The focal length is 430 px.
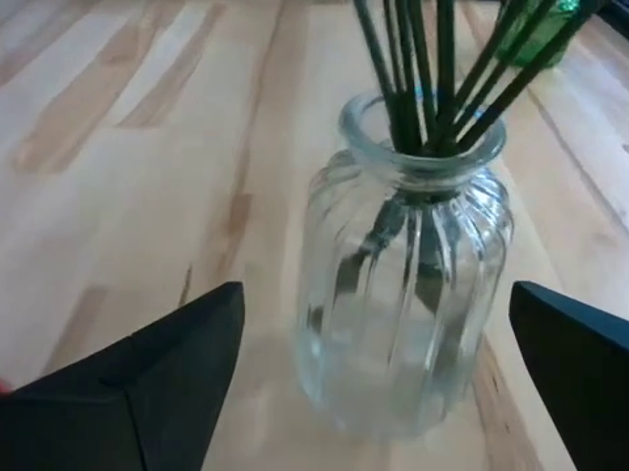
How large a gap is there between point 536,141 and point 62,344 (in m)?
0.292

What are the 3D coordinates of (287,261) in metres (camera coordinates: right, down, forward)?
(-0.013, 0.012, 0.207)

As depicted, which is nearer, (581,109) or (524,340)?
(524,340)

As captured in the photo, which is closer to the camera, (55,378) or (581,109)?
(55,378)

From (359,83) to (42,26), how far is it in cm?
30.7

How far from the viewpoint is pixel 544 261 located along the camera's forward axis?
0.670 feet

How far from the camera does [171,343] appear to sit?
0.240 feet

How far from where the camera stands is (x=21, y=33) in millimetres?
401

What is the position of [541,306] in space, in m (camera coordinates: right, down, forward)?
(0.049, 0.015, 0.088)

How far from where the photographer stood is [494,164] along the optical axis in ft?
0.855

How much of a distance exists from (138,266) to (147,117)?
0.138 metres

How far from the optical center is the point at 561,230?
0.718ft

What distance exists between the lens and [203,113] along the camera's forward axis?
0.304 m

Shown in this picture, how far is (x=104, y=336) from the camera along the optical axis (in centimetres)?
18.0

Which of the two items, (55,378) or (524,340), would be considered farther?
(524,340)

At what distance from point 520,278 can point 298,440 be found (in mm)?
126

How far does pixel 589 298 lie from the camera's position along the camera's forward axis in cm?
18.8
